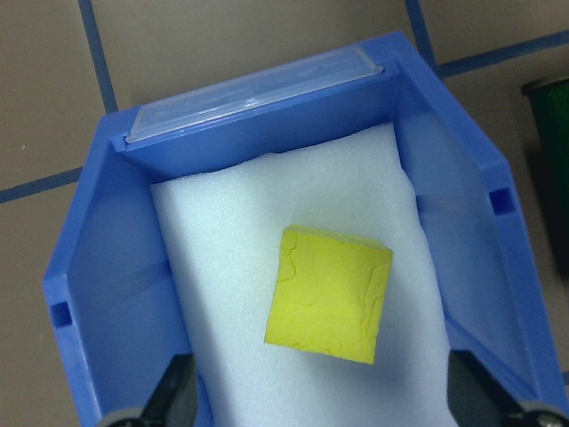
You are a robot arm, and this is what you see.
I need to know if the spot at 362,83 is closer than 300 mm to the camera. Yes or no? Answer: yes
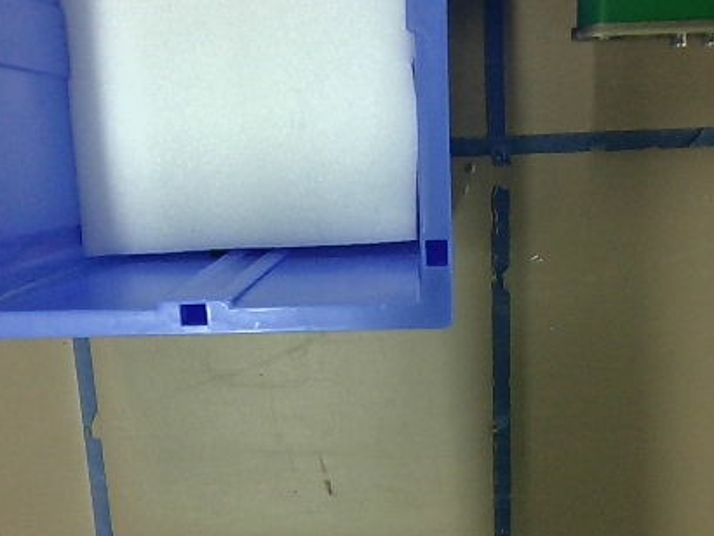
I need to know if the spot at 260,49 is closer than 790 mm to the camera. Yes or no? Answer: yes
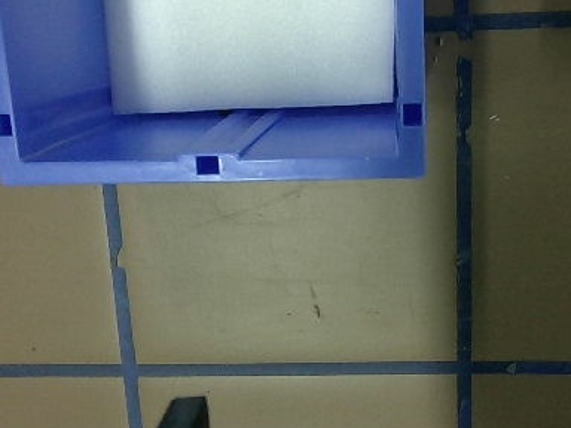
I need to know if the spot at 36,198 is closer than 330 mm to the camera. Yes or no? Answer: no
